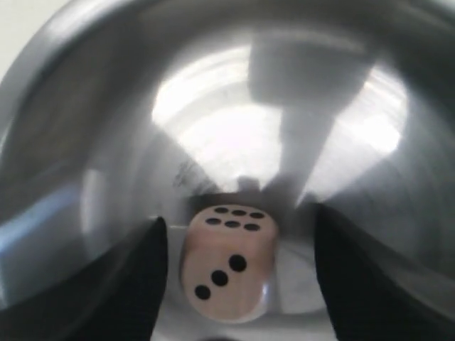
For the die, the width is 27 millimeters.
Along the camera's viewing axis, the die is 99 millimeters out.
